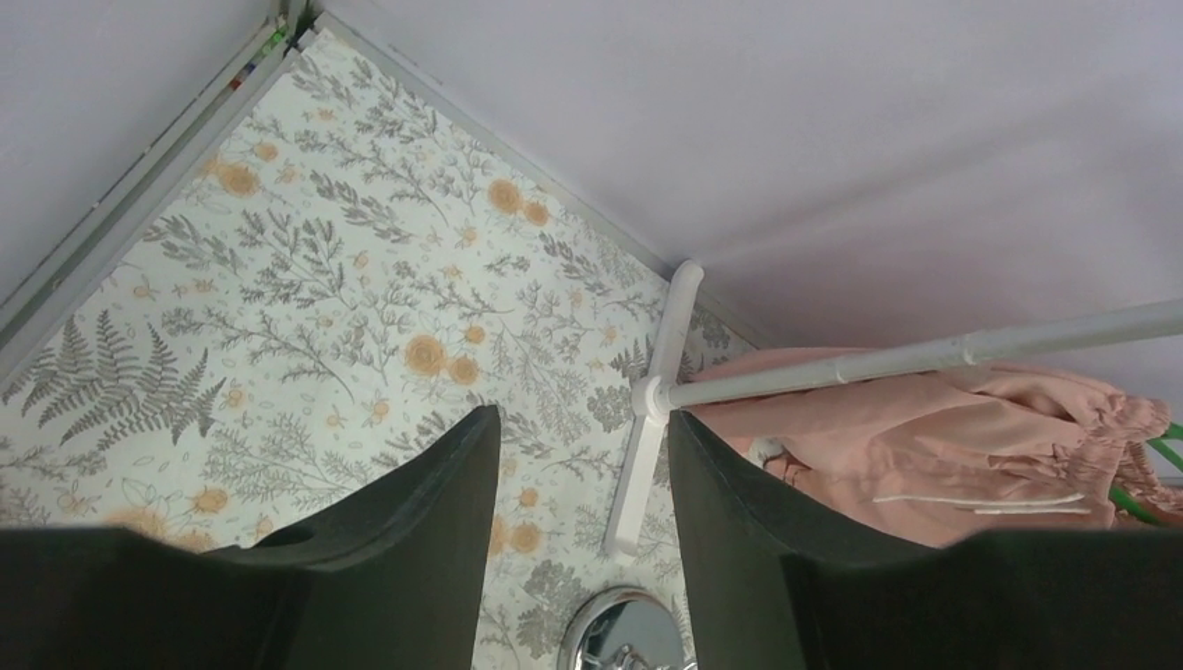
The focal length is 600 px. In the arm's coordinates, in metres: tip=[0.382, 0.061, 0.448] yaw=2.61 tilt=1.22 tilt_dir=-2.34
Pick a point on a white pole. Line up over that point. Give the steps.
White pole: at (1144, 321)
Spot straight below the gripper: (314, 482)
Gap right in the picture ≈ 0.360 m
Gap up in the picture ≈ 0.081 m
Picture right, in the arm's axes = (cos(yaw), sin(yaw)) = (cos(2.61), sin(2.61)) = (-0.862, 0.507)
Picture up, in the arm's axes = (-sin(yaw), cos(yaw)) = (-0.507, -0.862)
Move = gap right × picture right + gap up × picture up = 0.360 × (-0.862, 0.507) + 0.081 × (-0.507, -0.862) = (-0.351, 0.113) m
New position = tip + move = (0.382, 0.061) + (-0.351, 0.113) = (0.031, 0.174) m
Distance to move = √((-0.351)² + 0.113²) = 0.369 m
Lined up before the move (within 0.02 m)? 0.369 ≥ 0.02, so no
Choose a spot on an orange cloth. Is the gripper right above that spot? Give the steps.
Orange cloth: at (1003, 433)
Spot straight below the gripper: (314, 482)
Gap right in the picture ≈ 0.435 m
Gap up in the picture ≈ 0.034 m
Picture right, in the arm's axes = (cos(yaw), sin(yaw)) = (cos(2.61), sin(2.61)) = (-0.862, 0.507)
Picture up, in the arm's axes = (-sin(yaw), cos(yaw)) = (-0.507, -0.862)
Move = gap right × picture right + gap up × picture up = 0.435 × (-0.862, 0.507) + 0.034 × (-0.507, -0.862) = (-0.392, 0.191) m
New position = tip + move = (0.382, 0.061) + (-0.392, 0.191) = (-0.010, 0.252) m
Distance to move = √((-0.392)² + 0.191²) = 0.436 m
Lined up (within 0.02 m)? 0.436 ≥ 0.02, so no
